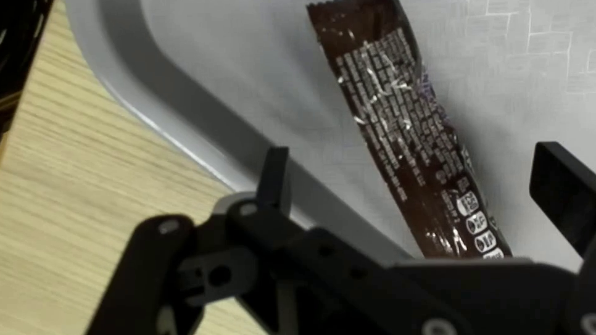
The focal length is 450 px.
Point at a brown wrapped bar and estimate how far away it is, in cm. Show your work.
Position in the image: (397, 129)
Edge pixels: (367, 149), (445, 114)
Size in the image = √((445 - 367)² + (149 - 114)²) = 85 px
Physical size ≈ 3.1 cm
Distance = focal length · physical size / size in the image = 450 · 3.1 / 85 = 16.4 cm
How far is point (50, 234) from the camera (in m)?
0.196
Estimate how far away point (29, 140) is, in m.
0.184
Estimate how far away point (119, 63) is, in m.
0.159
